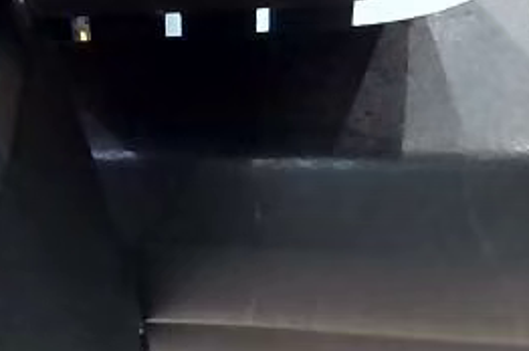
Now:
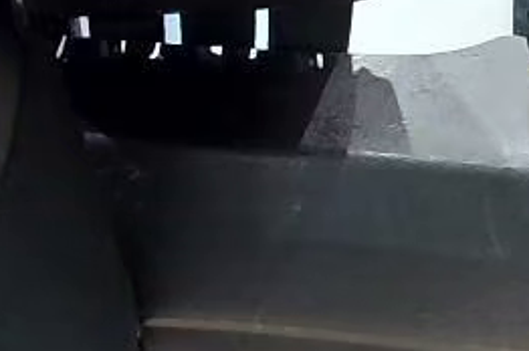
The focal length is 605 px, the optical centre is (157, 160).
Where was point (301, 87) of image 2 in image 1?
on the gripper
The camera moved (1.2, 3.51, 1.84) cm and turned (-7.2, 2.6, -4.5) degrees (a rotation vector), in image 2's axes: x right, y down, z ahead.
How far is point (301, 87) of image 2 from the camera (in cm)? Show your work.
In image 1: it moves with the camera, so can't triangulate
Depth: about 9.6 cm
